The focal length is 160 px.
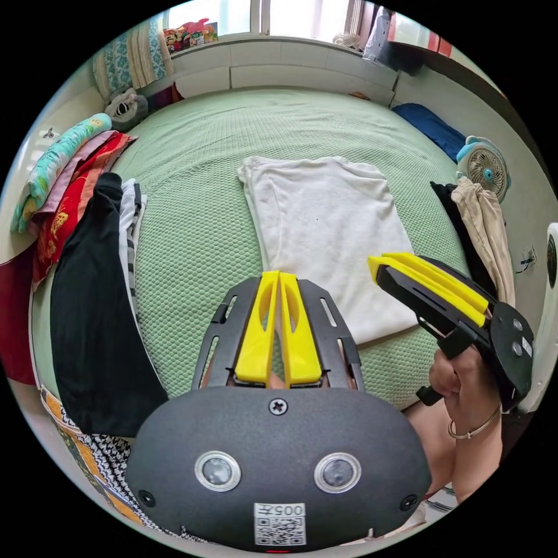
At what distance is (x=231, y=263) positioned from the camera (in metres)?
0.204

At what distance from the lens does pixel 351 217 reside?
0.233 meters

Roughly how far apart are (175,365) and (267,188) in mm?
273

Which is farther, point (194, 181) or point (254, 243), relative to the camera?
point (194, 181)

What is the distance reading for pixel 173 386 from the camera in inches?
6.41

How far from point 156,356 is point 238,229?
21.0 centimetres

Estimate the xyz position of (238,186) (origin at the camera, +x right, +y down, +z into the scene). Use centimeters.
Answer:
(-7.2, -16.0, 24.0)

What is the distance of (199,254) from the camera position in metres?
0.203

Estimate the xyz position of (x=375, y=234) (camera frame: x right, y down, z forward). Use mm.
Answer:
(151, -77, 229)

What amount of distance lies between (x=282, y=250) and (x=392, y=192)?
0.912ft

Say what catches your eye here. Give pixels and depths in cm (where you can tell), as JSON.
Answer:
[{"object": "black garment", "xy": [87, 302]}, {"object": "green bed", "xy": [197, 174], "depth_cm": 25.1}, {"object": "white t-shirt", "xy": [325, 232], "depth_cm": 22.2}]

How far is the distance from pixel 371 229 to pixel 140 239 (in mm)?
380

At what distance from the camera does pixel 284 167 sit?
230mm

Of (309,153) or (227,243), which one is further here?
(309,153)

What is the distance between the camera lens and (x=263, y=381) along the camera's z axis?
0.202 ft

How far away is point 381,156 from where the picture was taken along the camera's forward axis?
0.304m

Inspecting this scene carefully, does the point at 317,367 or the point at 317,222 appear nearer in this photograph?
the point at 317,367

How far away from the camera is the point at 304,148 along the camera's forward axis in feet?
0.928
